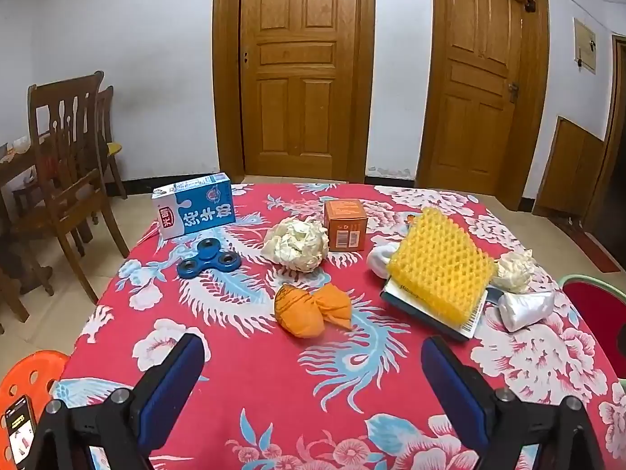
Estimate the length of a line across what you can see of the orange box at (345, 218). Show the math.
True size ≈ 6.3 cm
Endpoints: (345, 199), (345, 252)
Apparent size = 252 − 199 = 53 px
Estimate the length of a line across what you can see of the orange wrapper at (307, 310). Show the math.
True size ≈ 6.5 cm
Endpoints: (274, 311), (351, 310)
Apparent size = √((351 − 274)² + (311 − 310)²) = 77 px
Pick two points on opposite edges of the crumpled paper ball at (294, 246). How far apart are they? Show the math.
True size ≈ 4.9 cm
Endpoints: (290, 270), (300, 220)
Apparent size = √((300 − 290)² + (270 − 220)²) = 51 px
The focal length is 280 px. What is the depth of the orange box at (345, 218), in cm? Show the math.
Distance = focal length × true size ÷ apparent size = 280 × 6.3 ÷ 53 = 33.3 cm
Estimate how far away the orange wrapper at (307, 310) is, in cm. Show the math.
Distance = focal length × true size ÷ apparent size = 280 × 6.5 ÷ 77 = 23.6 cm
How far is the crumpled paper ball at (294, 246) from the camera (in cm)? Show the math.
Distance = focal length × true size ÷ apparent size = 280 × 4.9 ÷ 51 = 26.9 cm
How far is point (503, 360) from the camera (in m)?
0.192
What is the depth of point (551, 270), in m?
1.199
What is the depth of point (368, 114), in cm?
152.4
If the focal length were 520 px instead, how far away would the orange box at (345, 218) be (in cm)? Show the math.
Distance = focal length × true size ÷ apparent size = 520 × 6.3 ÷ 53 = 61.8 cm
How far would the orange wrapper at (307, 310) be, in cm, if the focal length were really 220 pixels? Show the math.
Distance = focal length × true size ÷ apparent size = 220 × 6.5 ÷ 77 = 18.6 cm
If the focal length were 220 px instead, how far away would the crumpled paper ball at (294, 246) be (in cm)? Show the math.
Distance = focal length × true size ÷ apparent size = 220 × 4.9 ÷ 51 = 21.1 cm
